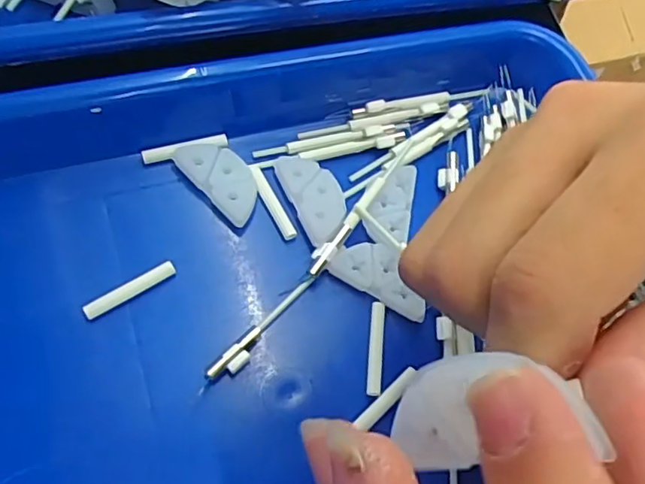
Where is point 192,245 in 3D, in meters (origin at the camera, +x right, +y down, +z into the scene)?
(-0.049, 0.001, 0.218)

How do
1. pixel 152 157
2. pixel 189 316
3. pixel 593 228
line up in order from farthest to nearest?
pixel 152 157 > pixel 189 316 > pixel 593 228

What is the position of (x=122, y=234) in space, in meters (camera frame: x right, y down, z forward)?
(-0.075, -0.003, 0.217)

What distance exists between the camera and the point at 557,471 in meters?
0.08

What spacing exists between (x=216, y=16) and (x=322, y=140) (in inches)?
2.53

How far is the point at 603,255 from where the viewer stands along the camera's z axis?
0.350ft

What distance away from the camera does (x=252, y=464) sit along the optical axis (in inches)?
7.49

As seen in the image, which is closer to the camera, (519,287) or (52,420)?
(519,287)

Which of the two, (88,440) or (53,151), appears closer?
(88,440)

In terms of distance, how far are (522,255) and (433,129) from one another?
0.493 ft

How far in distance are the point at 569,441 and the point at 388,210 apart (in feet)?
0.52

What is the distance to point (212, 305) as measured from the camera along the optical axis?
0.21 m

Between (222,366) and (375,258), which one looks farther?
(375,258)

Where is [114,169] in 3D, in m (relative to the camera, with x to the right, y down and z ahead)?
(-0.081, -0.028, 0.228)

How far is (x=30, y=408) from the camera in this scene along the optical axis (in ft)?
0.61

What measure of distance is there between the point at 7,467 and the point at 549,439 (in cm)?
16.5

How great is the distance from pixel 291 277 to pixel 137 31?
0.367ft

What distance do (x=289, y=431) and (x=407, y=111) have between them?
0.473 ft

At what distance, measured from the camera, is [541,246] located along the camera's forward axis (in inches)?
4.32

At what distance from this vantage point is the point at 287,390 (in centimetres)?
20.1

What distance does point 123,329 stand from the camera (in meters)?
0.20

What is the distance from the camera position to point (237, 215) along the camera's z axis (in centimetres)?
22.1

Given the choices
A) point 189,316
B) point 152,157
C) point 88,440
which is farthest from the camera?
point 152,157
